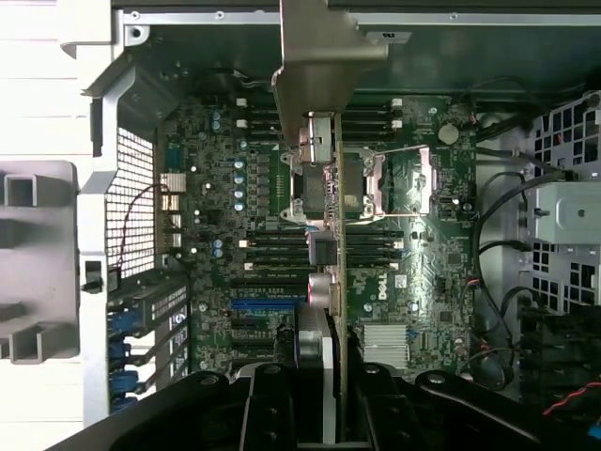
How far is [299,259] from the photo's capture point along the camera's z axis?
1.196 ft

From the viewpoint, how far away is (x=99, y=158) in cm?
23.1

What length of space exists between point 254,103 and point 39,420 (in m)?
0.40

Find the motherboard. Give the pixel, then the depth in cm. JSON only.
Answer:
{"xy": [413, 282], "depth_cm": 36.6}

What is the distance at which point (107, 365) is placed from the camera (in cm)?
22.0

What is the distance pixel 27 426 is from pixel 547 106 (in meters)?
0.62

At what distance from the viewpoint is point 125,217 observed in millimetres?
257

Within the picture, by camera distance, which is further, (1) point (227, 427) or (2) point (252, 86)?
(2) point (252, 86)

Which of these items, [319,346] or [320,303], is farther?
[320,303]

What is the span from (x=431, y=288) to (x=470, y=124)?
164 mm

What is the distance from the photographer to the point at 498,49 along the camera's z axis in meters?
0.26

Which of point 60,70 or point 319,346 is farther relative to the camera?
point 60,70

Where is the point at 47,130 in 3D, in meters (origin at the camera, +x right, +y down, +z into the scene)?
(-0.265, -0.105, 0.384)

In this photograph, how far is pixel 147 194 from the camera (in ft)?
1.04

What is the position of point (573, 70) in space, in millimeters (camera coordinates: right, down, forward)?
(226, -132, 303)

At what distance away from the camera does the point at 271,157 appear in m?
0.36

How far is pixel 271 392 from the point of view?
0.09 m

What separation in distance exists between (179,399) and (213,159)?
30.2cm
